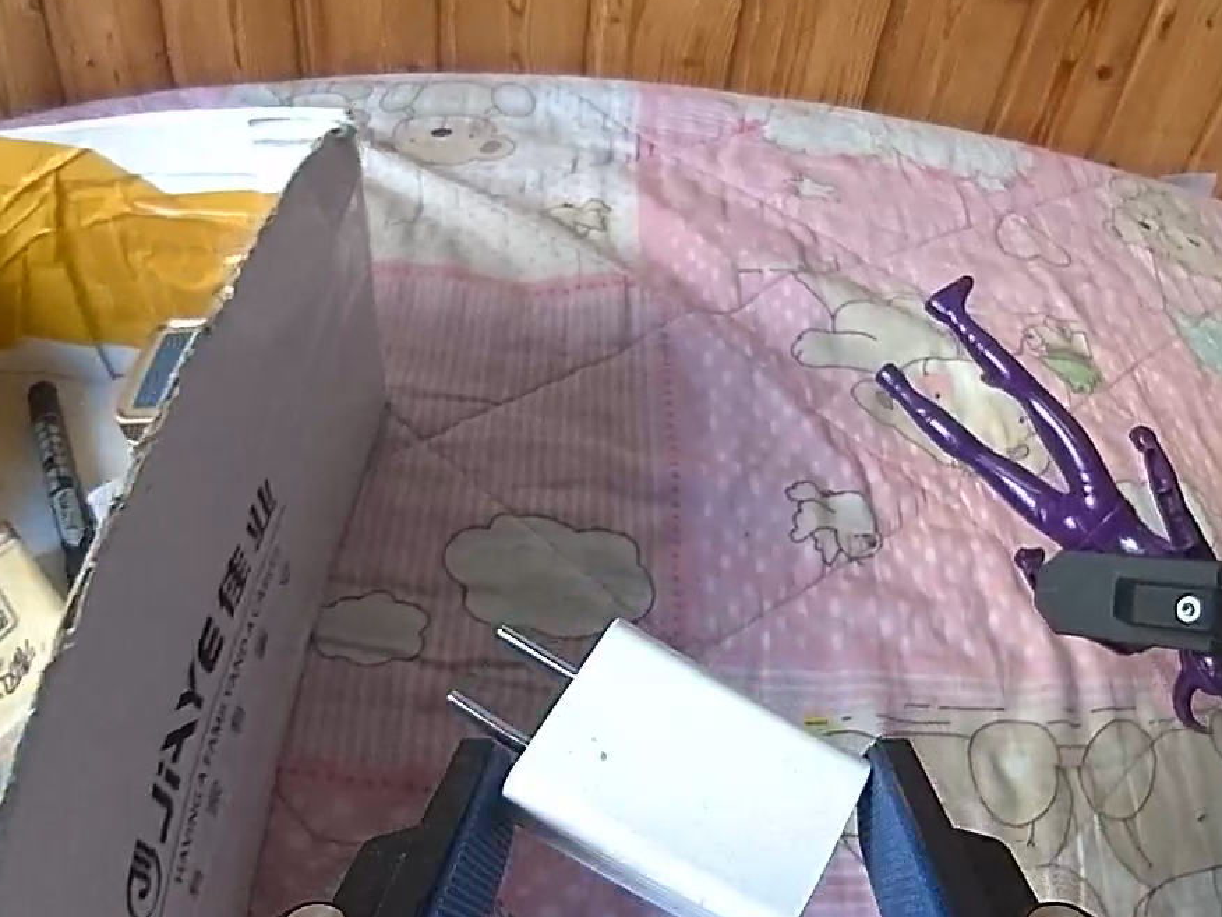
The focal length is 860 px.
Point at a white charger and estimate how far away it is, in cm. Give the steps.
Location: (664, 780)
Edge pixels: (590, 867), (703, 671)
Apparent span = √((703 − 590)² + (867 − 671)²) = 226 px
True span ≈ 3.0 cm
Distance = focal length × true span / apparent span = 860 × 3.0 / 226 = 11.4 cm
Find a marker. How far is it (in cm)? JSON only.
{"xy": [67, 503], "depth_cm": 24.3}
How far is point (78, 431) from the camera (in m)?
0.274
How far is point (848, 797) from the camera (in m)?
0.109
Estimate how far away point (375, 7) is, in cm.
42.0
